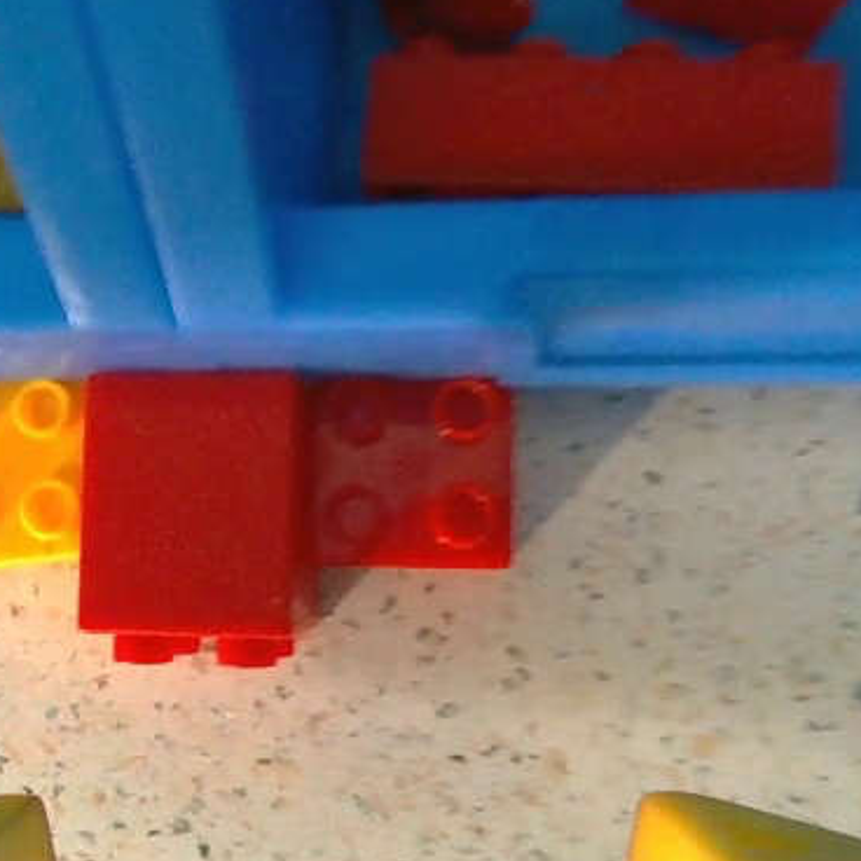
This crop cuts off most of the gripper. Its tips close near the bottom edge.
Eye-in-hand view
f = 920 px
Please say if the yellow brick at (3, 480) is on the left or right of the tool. Left.
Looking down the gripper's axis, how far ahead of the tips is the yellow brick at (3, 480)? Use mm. 66 mm.
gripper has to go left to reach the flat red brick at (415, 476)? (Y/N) N.
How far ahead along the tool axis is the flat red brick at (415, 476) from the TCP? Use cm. 5.8 cm.
